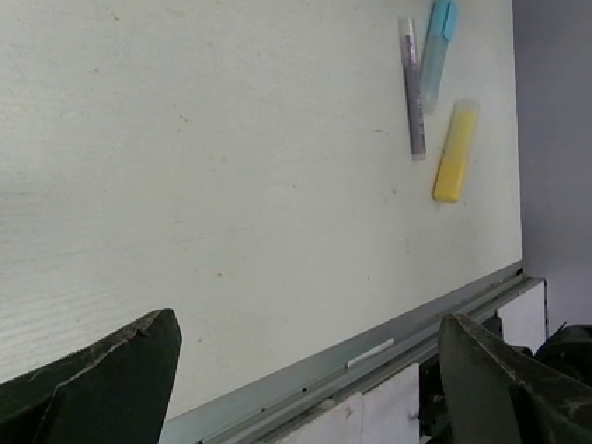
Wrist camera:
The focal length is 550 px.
What's nearer the camera in this picture, pixel (271,241) or the desk @ (169,130)?
The desk @ (169,130).

From where the camera stands, is pixel (421,314) or pixel (491,147) closer?
Pixel (421,314).

camera to pixel (487,269) distance pls
No need to be exact.
63 cm.

